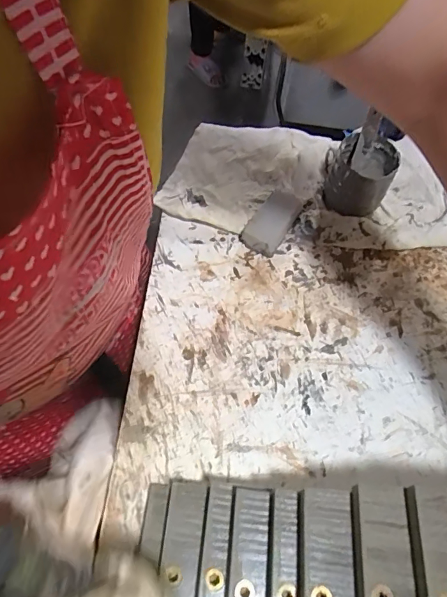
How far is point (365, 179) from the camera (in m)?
0.435
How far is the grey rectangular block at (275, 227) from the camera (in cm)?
43.3
